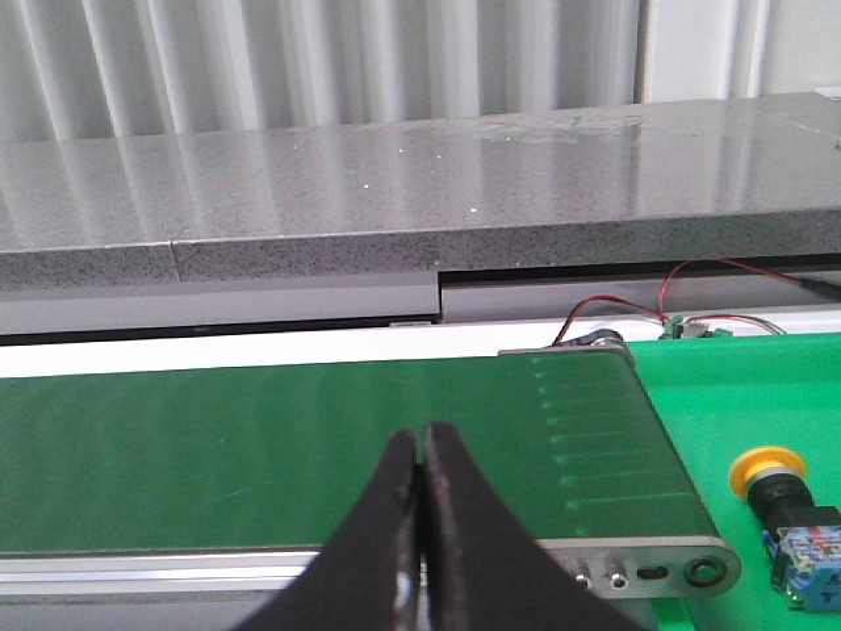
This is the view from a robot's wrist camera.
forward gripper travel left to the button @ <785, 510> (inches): 6.6
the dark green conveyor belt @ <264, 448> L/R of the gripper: left
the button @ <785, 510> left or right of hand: right
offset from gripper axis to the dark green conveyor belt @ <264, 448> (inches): 3.2 to the left and 4.5 down
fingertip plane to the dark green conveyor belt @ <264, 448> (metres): 0.182
